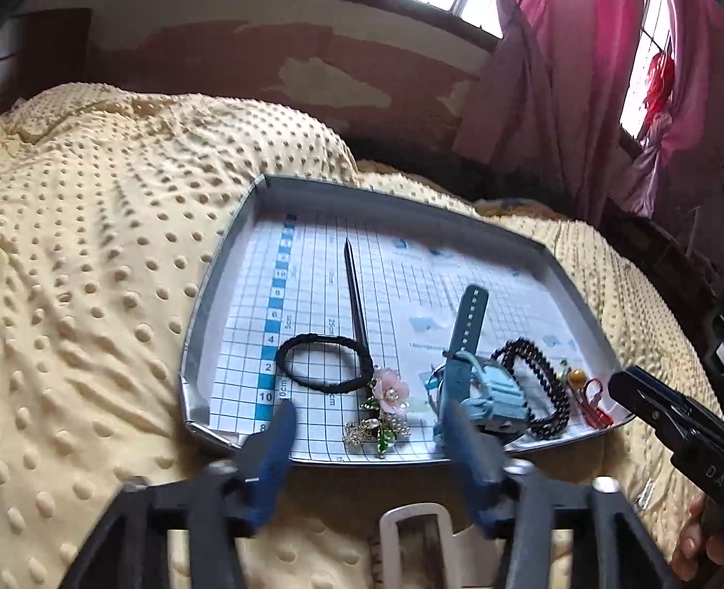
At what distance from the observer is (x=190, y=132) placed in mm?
321

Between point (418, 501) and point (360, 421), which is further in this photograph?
point (360, 421)

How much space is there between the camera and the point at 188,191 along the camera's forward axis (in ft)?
0.74

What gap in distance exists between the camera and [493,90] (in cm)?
81.4

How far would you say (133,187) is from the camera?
0.21 m

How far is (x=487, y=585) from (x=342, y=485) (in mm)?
85

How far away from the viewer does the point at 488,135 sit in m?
0.89

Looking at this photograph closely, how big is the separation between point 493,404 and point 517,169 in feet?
3.61

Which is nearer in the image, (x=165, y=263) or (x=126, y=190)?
(x=165, y=263)

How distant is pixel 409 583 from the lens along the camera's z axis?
0.333 ft

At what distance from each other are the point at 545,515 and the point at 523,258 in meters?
0.36

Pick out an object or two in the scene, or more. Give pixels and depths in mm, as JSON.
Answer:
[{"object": "brooch", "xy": [383, 405], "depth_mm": 162}]

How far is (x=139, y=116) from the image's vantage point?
0.35 m

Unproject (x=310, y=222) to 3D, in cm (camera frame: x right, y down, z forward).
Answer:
(-4.8, -6.8, 28.9)

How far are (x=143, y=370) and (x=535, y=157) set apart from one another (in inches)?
47.80

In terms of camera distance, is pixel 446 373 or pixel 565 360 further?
pixel 565 360

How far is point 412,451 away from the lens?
0.16 metres

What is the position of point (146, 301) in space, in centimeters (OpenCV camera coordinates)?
(-12.0, 0.1, 14.8)
